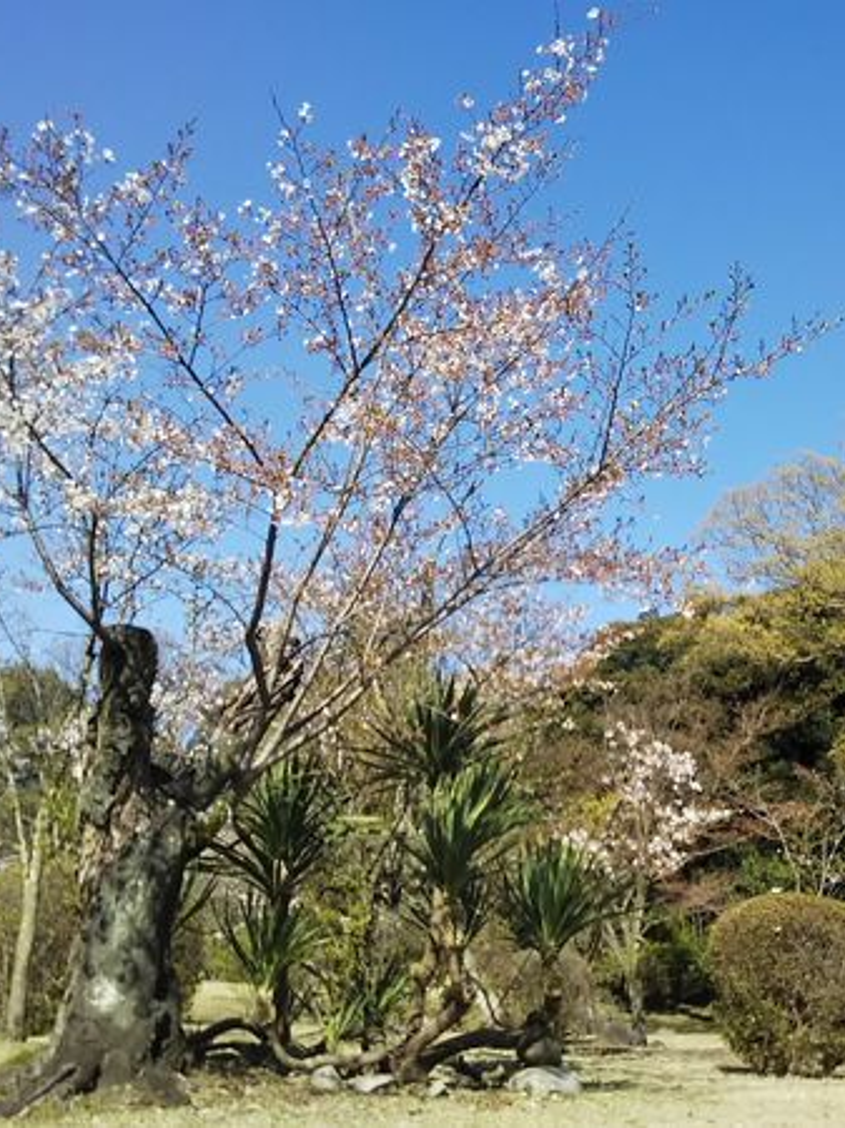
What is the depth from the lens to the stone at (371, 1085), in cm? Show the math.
Edge pixels: (346, 1083), (397, 1084)
Real span across the view ≈ 32.3 cm
Apparent span = √((397 − 346)² + (1084 − 1083)²) = 51 px
Focal length ≈ 1270 px
Depth = focal length × real span / apparent span = 1270 × 32.3 / 51 = 804.3 cm
